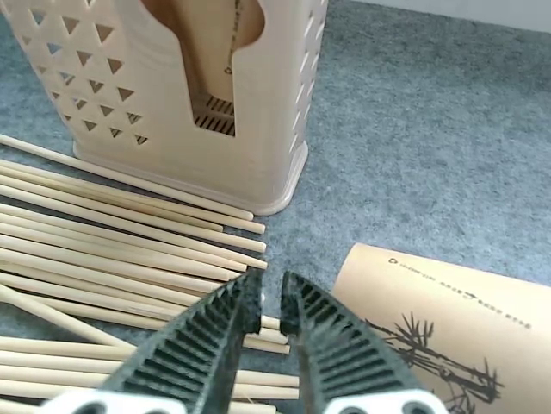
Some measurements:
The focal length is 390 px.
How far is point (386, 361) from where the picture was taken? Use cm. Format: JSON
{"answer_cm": 8.6}
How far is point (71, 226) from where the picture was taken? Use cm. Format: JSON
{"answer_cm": 21.1}
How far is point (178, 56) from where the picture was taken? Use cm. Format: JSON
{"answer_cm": 15.8}
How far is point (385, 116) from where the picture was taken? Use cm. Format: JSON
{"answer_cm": 28.9}
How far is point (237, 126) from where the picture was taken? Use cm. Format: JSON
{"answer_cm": 17.9}
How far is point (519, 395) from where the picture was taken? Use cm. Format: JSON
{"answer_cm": 12.1}
